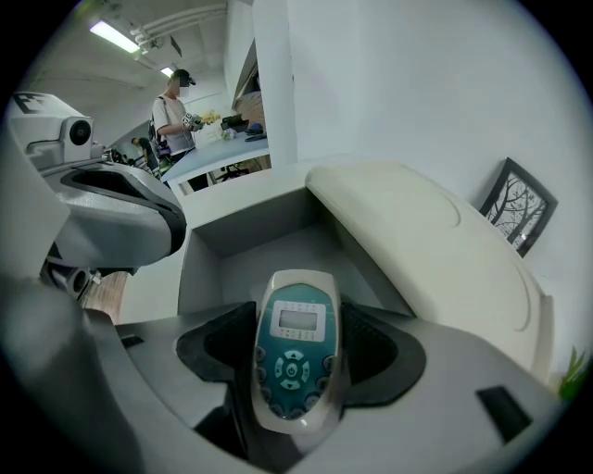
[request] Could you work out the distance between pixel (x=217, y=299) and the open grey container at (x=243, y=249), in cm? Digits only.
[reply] 6.1
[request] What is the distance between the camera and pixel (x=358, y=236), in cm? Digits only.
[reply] 8.1
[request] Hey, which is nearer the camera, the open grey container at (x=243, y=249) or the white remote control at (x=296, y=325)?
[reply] white remote control
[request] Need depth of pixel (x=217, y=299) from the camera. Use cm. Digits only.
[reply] 11.5
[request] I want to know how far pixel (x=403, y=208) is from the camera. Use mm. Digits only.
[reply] 92
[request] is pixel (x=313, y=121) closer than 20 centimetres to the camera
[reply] no
